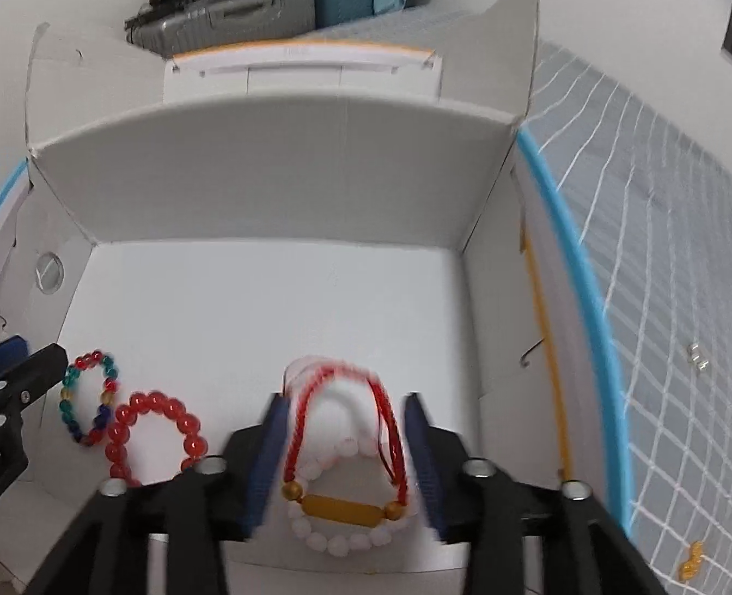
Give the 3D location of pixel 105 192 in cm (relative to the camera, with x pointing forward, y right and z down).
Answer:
(18.4, -19.0, -8.2)

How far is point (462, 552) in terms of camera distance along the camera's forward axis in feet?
0.48

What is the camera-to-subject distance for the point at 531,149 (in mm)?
143

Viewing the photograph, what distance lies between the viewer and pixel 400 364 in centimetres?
20.3

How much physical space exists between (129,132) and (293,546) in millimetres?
261

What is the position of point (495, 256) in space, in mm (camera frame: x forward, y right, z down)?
(187, 76, -25)

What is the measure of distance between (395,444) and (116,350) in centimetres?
20.0

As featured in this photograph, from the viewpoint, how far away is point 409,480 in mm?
164

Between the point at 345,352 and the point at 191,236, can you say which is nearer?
the point at 345,352

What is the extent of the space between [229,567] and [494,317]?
21.3cm

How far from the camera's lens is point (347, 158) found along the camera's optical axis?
18.2 centimetres

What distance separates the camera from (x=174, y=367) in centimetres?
18.8

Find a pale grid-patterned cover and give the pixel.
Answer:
(668, 292)

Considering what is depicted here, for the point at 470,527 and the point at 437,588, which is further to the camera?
the point at 437,588

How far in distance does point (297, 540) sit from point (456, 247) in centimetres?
22.4

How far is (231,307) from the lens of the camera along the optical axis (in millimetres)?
213

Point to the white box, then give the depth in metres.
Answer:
(281,195), 0.206 metres

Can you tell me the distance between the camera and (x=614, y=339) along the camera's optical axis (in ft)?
0.75

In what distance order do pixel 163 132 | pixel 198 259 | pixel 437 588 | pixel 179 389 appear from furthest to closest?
pixel 198 259
pixel 179 389
pixel 163 132
pixel 437 588
